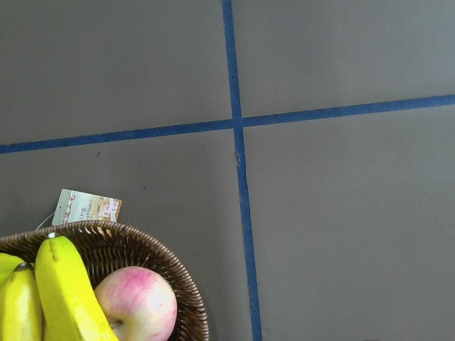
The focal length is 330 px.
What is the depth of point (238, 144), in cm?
35.4
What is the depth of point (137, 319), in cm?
28.2
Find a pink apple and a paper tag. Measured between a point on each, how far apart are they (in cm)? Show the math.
Pink apple: at (135, 302), depth ≈ 28.5 cm
Paper tag: at (87, 207), depth ≈ 36.2 cm
Difference in the image plane ≈ 10.5 cm
Depth difference = 36.2 - 28.5 = 7.7 cm
Distance = sqrt(difference in the image plane^2 + depth difference^2) = sqrt(10.5^2 + 7.7^2) = 13.0 cm
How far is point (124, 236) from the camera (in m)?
0.333
